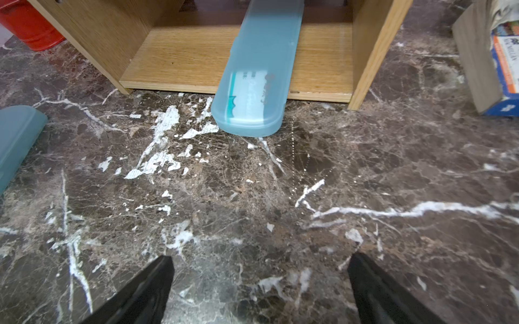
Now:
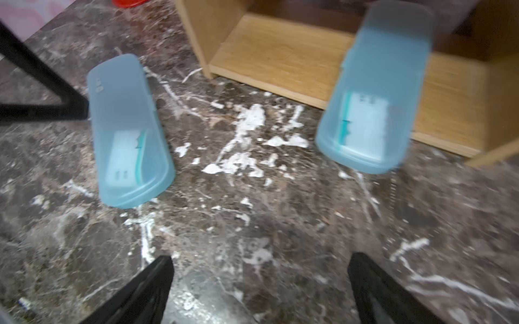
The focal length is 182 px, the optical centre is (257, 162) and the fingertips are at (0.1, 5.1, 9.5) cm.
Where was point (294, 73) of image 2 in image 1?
[196, 70]
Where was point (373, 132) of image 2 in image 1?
[254, 99]
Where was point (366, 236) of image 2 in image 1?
[273, 192]
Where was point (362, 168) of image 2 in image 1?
[252, 133]
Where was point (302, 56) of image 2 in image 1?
[203, 53]
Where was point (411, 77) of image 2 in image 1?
[284, 47]
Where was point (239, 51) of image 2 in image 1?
[146, 63]
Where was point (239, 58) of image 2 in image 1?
[146, 69]
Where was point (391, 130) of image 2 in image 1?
[268, 94]
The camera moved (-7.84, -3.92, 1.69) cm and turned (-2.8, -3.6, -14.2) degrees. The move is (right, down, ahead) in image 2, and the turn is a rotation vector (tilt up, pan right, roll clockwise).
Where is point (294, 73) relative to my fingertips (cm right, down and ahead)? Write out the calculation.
Same point in image 1: (196, 70)
Lens distortion: small
Corrected for the turn = (196, 70) rotated by (2.8, 3.6, 14.2) degrees = (232, 49)
Parallax in x = 232 − 294 = -62 px
Pixels from centre = 232 − 257 = -25 px
Depth = (focal length × move right − pixels from centre × move ahead) ÷ parallax = (182 × (-7.84) − (-25) × 1.69) ÷ (-62) = (-1426.88 − (-42.25)) ÷ (-62) = -1384.63 ÷ (-62) = 22.3 cm
Right of the camera ≈ 4.6 cm
Down from the camera ≈ -10.2 cm
Offset = (right, down, depth) − fingertips = (4.6, -10.2, 22.3) − (0.1, 5.1, 9.5) = (4.5, -15.3, 12.8) cm
Between the fingers? no
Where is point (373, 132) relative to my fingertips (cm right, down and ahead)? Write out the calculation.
Same point in image 1: (254, 99)
Lens distortion: small
Corrected for the turn = (254, 99) rotated by (2.8, 3.6, 14.2) degrees = (282, 91)
Parallax in x = 282 − 373 = -91 px
Pixels from centre = 282 − 257 = 25 px
Depth = (focal length × move right − pixels from centre × move ahead) ÷ parallax = (182 × (-7.84) − 25 × 1.69) ÷ (-91) = (-1426.88 − 42.25) ÷ (-91) = -1469.13 ÷ (-91) = 16.1 cm
Right of the camera ≈ 10.3 cm
Down from the camera ≈ -2.5 cm
Offset = (right, down, depth) − fingertips = (10.3, -2.5, 16.1) − (0.1, 5.1, 9.5) = (10.2, -7.6, 6.6) cm
Between the fingers? no
